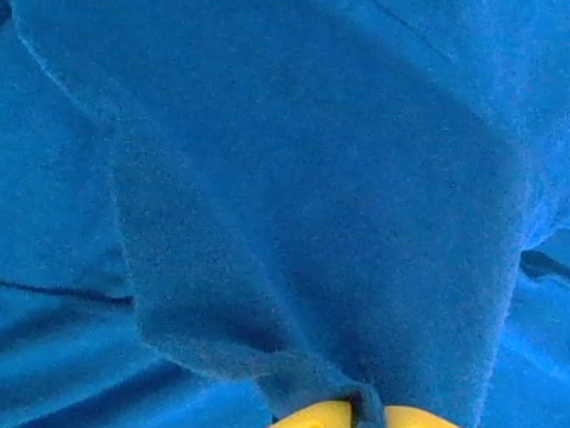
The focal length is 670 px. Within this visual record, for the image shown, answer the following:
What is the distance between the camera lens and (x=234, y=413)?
0.230m

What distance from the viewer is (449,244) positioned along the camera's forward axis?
191 mm

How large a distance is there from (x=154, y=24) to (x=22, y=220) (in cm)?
6.3

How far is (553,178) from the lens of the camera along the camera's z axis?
25.8cm

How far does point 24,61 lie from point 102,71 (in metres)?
0.019

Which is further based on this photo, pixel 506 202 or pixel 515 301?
pixel 515 301

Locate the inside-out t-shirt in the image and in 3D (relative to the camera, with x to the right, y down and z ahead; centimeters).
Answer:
(342, 127), at (1.7, -2.6, 19.6)

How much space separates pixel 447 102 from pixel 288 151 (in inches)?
2.29

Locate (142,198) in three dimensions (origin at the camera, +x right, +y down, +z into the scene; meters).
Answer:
(-0.035, -0.004, 0.171)

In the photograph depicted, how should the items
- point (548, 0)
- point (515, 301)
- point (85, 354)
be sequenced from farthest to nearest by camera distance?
point (515, 301)
point (548, 0)
point (85, 354)

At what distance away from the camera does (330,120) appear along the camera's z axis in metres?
0.196

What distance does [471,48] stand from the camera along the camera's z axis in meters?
0.213

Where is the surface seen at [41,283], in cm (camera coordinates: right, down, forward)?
(-6.7, 1.9, 19.4)

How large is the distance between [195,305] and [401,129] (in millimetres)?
86

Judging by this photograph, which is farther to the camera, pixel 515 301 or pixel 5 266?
pixel 515 301

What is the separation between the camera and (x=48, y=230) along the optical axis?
19.0cm

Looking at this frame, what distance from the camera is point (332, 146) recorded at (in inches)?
7.64

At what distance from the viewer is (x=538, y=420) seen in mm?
316
